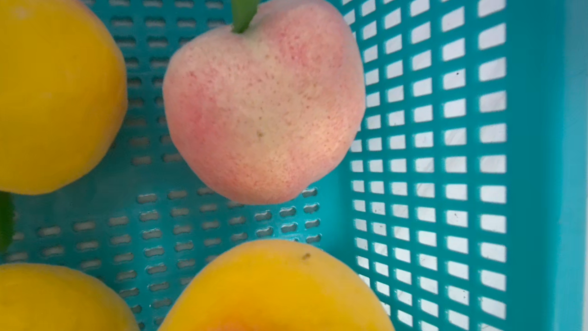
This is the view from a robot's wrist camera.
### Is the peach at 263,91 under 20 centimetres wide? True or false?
True

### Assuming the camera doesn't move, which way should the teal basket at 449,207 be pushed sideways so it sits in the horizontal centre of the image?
Left

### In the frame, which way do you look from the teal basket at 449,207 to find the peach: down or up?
Up

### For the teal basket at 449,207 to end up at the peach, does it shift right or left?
Left

